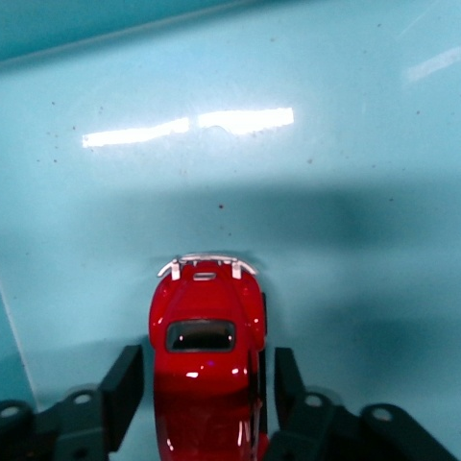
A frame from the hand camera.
In the wrist-mounted camera's picture, how far above or below the tool's aim does the toy near (207, 317) appear?
[A] 1.3 inches down
[B] 1.3 inches up
Answer: B
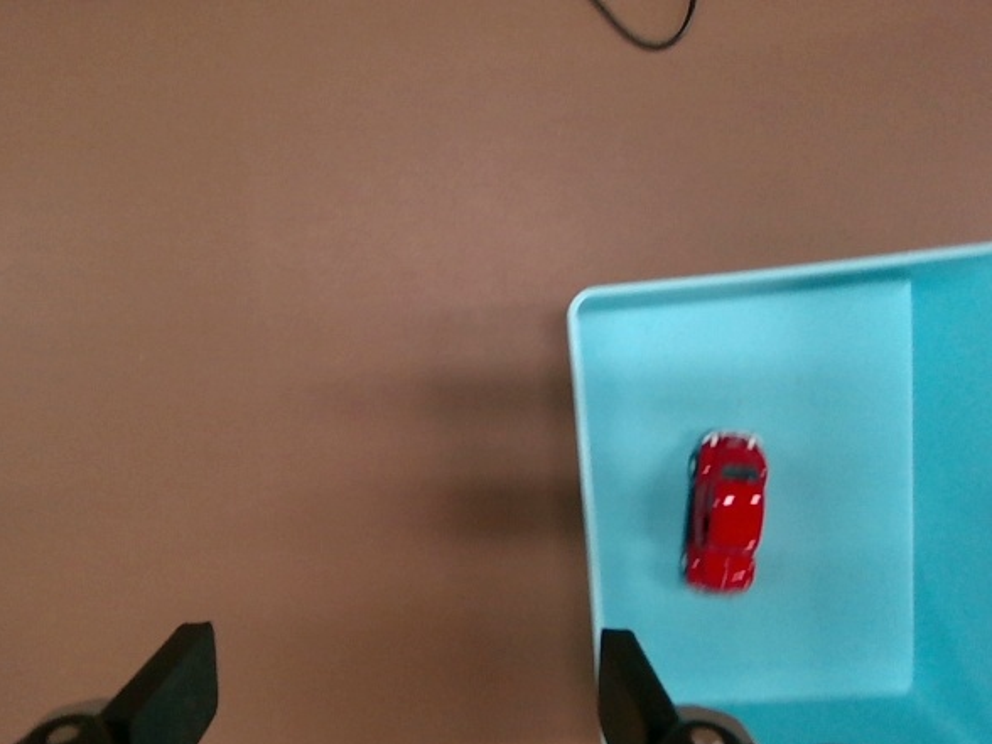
In the wrist-mounted camera's picture, how far above or below the tool's aim does the box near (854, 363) appear?
[A] 2.3 inches down
[B] 2.3 inches up
Answer: B
